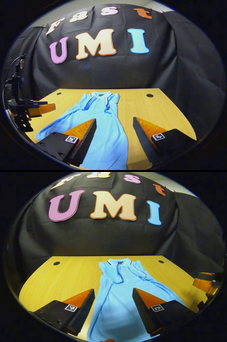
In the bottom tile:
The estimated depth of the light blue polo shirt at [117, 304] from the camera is 0.209 metres.
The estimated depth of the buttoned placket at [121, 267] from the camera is 0.434 metres.
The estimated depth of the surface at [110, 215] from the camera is 0.445 metres.
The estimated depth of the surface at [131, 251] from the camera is 0.609 metres.
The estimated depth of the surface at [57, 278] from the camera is 0.293 metres.
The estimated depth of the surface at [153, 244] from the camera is 0.600 metres.
